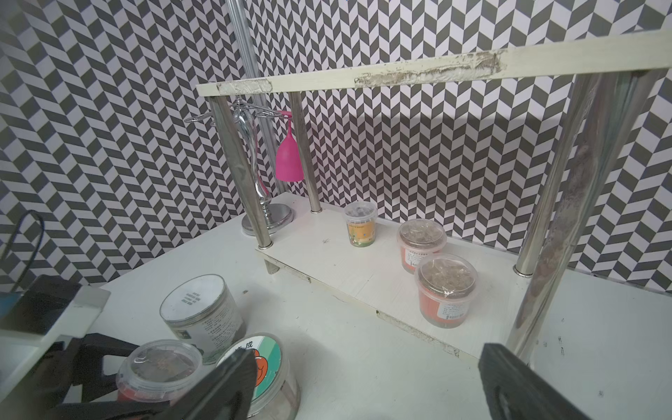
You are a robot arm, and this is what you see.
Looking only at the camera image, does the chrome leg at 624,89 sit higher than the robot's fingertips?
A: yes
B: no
A
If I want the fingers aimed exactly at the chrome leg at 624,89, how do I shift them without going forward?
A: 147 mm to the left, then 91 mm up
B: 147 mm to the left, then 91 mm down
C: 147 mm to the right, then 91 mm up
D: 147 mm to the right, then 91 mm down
C
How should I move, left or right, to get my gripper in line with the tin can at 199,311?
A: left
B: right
A
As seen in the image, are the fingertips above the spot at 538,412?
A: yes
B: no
A
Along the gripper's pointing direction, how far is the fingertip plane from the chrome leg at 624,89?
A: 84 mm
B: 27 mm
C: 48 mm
A
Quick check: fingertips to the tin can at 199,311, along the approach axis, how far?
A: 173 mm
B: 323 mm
A
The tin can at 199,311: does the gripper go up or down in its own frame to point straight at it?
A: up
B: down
B
